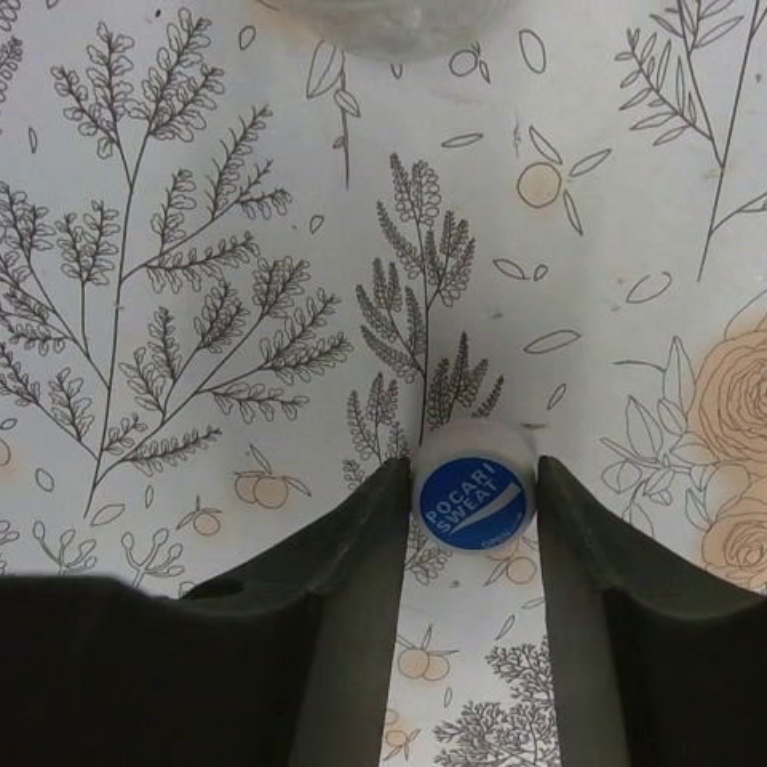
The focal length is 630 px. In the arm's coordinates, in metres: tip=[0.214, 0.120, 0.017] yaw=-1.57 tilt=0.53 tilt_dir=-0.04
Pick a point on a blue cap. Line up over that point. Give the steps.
Blue cap: pixel (473, 504)
Spot straight below the gripper: (472, 471)
Gap right in the image ≈ 0.000 m
Gap up in the image ≈ -0.002 m
Image right, in the arm's axes = (cos(yaw), sin(yaw)) = (cos(-1.57), sin(-1.57)) = (0.001, -1.000)
Image up, in the arm's axes = (-sin(yaw), cos(yaw)) = (1.000, 0.001)
Move = gap right · image right + gap up · image up = 0.000 · (0.001, -1.000) + (-0.002) · (1.000, 0.001) = (-0.002, 0.000) m
Target = tip + move = (0.214, 0.120) + (-0.002, 0.000) = (0.212, 0.120) m
Distance to move = √((-0.002)² + 0.000²) = 0.002 m
Already lined up (within 0.02 m)? 0.002 < 0.02, so yes
